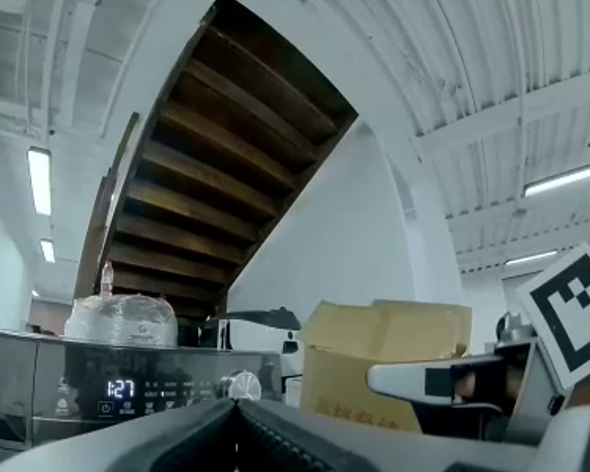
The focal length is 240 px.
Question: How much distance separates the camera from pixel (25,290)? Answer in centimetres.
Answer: 240.3

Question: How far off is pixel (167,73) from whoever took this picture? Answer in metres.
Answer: 1.212

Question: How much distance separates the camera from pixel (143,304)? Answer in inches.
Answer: 38.0

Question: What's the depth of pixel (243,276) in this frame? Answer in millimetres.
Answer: 2287

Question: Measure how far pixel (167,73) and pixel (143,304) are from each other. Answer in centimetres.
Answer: 138.0

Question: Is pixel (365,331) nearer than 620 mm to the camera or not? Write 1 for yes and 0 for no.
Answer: 0

